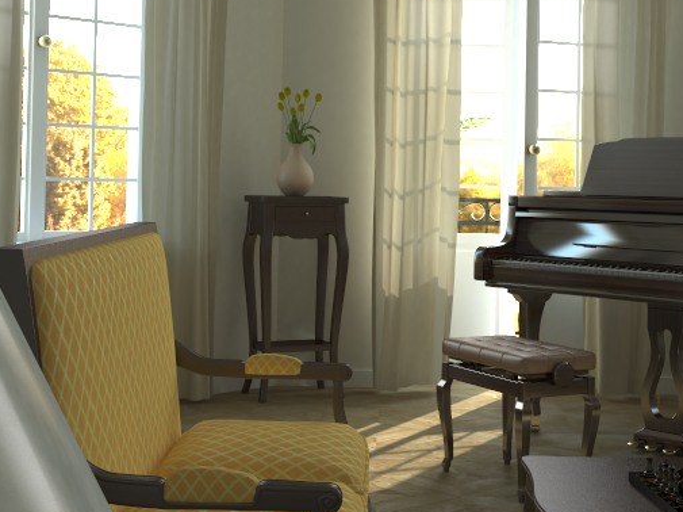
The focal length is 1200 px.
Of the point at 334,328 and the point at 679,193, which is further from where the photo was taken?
the point at 334,328

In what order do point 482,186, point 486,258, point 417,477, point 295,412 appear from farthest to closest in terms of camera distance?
point 482,186 > point 295,412 > point 486,258 > point 417,477

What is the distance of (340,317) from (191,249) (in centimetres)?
94

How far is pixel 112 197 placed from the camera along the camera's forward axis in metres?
6.68

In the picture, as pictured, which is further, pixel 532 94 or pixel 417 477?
pixel 532 94

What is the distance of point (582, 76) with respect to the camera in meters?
6.83

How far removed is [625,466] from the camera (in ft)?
10.3

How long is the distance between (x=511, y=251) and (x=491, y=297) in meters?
1.59

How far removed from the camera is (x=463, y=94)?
7.34m

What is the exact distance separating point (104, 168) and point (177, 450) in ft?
12.8

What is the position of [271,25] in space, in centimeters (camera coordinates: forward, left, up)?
(697, 41, 136)

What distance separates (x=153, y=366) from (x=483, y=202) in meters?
4.67

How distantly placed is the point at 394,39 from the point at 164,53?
4.49 feet

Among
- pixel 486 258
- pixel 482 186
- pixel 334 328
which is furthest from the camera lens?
pixel 482 186

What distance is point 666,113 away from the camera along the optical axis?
7001 millimetres

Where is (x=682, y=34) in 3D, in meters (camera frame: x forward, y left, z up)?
(6.97, -2.01, 1.30)

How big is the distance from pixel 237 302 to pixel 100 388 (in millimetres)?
4541

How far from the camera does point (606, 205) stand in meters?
5.47

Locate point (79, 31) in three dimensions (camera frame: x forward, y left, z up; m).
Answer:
(6.46, 1.43, 1.22)

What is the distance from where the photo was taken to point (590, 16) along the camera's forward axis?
22.3 feet

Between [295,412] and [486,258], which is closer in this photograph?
[486,258]

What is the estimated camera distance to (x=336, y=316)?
6754 millimetres

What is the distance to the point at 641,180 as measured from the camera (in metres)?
5.43
